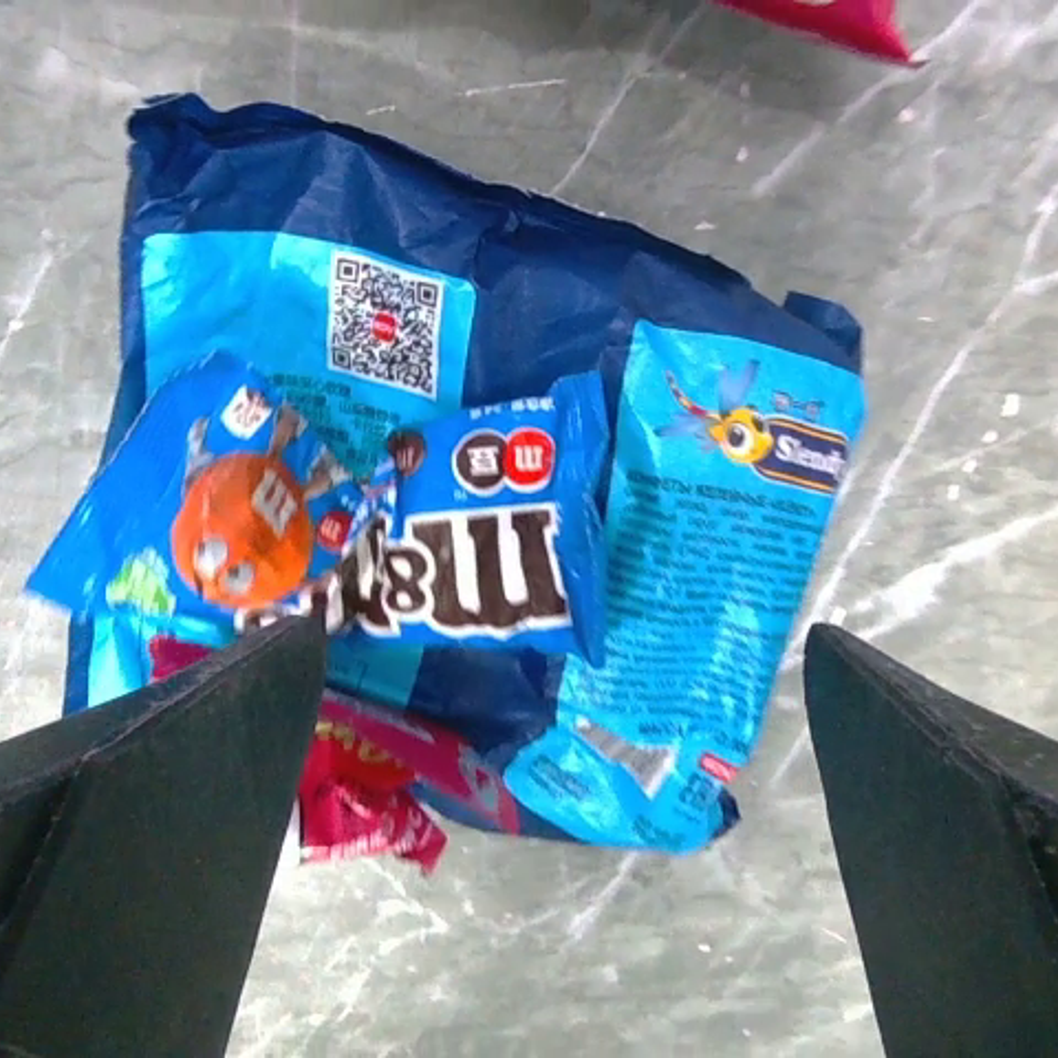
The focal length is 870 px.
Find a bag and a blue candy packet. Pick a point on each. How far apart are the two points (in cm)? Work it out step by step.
Bag: at (402, 292), depth ≈ 18.7 cm
Blue candy packet: at (214, 519), depth ≈ 16.9 cm
Gap in the image plane ≈ 6.0 cm
Depth gap = 18.7 - 16.9 = 1.8 cm
Straight-line distance = √(gap in the image plane² + depth gap²) = √(6.0² + 1.8²) = 6.3 cm
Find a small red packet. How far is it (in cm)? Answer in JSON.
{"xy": [876, 31], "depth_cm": 19.5}
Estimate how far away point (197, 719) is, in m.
0.105
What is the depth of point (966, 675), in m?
0.285
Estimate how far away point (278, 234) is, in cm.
18.2
